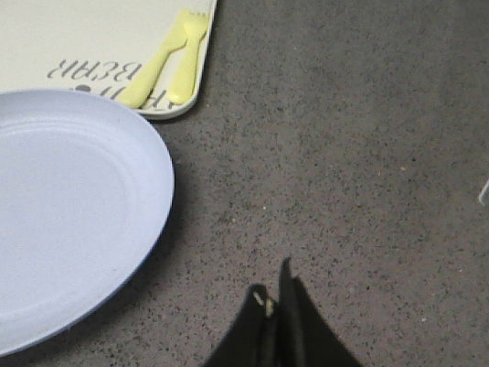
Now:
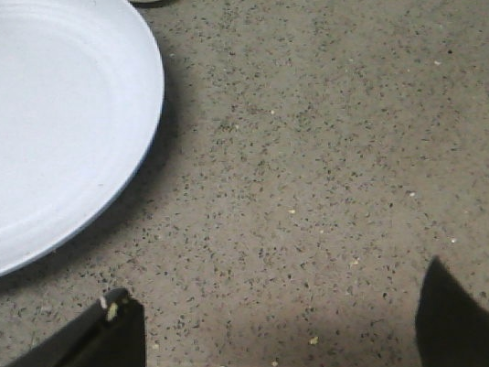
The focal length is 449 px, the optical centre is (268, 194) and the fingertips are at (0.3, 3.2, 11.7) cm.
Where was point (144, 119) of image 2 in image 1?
[155, 214]
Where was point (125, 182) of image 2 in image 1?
[137, 267]
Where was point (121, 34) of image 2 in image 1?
[138, 145]
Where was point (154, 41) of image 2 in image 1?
[166, 150]
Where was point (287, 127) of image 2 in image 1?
[277, 220]
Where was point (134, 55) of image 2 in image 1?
[149, 161]
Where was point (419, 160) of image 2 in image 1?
[390, 249]
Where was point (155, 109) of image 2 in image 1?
[165, 205]
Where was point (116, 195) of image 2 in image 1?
[128, 278]
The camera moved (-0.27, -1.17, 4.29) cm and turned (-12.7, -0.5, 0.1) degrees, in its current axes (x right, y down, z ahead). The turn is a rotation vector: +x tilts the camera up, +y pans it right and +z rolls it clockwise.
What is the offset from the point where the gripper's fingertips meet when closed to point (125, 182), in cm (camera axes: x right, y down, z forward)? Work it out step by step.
Match in image 1: (137, 267)
Lens distortion: small
Corrected for the turn = (137, 267) rotated by (12.7, 0.5, -0.1) degrees = (143, 167)
Shift in x = 143 - 125 = 18 px
Pixels from centre = 143 - 268 = -125 px
Depth = (focal length · move right - pixels from centre · move ahead) / shift = (449 · (-0.27) - (-125) · 4.29) / 18 = (-121.23 - (-536.25)) / 18 = 415.02 / 18 = 23.1 cm
Right of the camera = (x - centre x) · depth / focal length = (125 - 268) · 23.1 / 449 = -7.4 cm
Down from the camera = (y - centre y) · depth / focal length = (182 - 194) · 23.1 / 449 = -0.6 cm
Offset = (right, down, depth) - fingertips = (-7.4, -0.6, 23.1) - (0.3, 3.2, 11.7) = (-7.7, -3.8, 11.4) cm
Between the fingers? no
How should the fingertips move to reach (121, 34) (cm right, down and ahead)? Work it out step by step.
Match in image 1: (138, 145)
Lens distortion: small
Corrected for the turn = (138, 145) rotated by (12.7, 0.5, -0.1) degrees = (136, 41)
Shift in x = 136 - 121 = 15 px
Pixels from centre = 136 - 268 = -132 px
Depth = (focal length · move right - pixels from centre · move ahead) / shift = (449 · (-0.27) - (-132) · 4.29) / 15 = (-121.23 - (-566.28)) / 15 = 445.05 / 15 = 29.7 cm
Right of the camera = (x - centre x) · depth / focal length = (121 - 268) · 29.7 / 449 = -9.7 cm
Down from the camera = (y - centre y) · depth / focal length = (34 - 194) · 29.7 / 449 = -10.6 cm
Offset = (right, down, depth) - fingertips = (-9.7, -10.6, 29.7) - (0.3, 3.2, 11.7) = (-10.0, -13.8, 18.0) cm
Between the fingers? no
